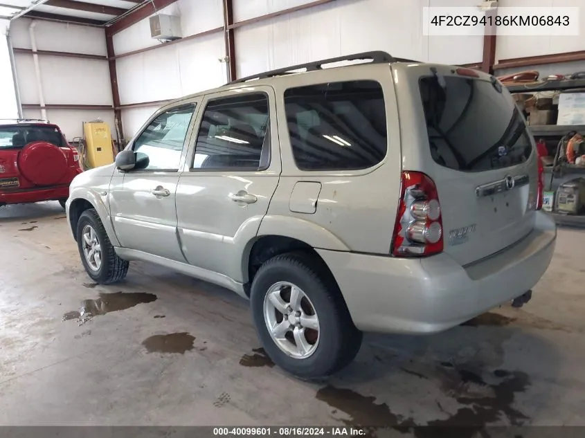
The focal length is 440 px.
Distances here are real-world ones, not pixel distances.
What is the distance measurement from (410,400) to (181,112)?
2.44 metres

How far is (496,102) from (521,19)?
17.4ft

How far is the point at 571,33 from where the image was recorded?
619 cm

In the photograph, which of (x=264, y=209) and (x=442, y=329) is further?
(x=264, y=209)

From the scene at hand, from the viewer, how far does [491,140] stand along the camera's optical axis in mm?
2285

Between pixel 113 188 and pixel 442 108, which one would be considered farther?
pixel 113 188

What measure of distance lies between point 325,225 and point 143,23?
1440 cm

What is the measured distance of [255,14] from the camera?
10.4m

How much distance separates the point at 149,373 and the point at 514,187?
7.64 ft

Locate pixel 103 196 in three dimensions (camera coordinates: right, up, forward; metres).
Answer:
(-1.65, 0.20, 3.82)

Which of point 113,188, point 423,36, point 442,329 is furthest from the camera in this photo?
point 423,36

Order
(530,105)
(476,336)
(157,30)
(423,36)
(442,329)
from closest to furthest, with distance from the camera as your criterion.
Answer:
(442,329)
(476,336)
(530,105)
(423,36)
(157,30)

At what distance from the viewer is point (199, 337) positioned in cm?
304

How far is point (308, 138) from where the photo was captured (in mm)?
2316

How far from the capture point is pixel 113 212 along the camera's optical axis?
12.3 feet

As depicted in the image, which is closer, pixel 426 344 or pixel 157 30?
pixel 426 344

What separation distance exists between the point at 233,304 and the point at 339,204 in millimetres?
1870

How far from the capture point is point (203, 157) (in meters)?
2.93

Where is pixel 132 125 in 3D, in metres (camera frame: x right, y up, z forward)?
(-5.79, 3.38, 15.80)

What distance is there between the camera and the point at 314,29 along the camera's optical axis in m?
9.28

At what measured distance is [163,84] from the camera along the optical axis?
45.6 ft

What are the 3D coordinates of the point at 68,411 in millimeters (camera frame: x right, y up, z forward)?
(-1173, -1006, 2283)

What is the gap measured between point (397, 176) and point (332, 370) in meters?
1.09
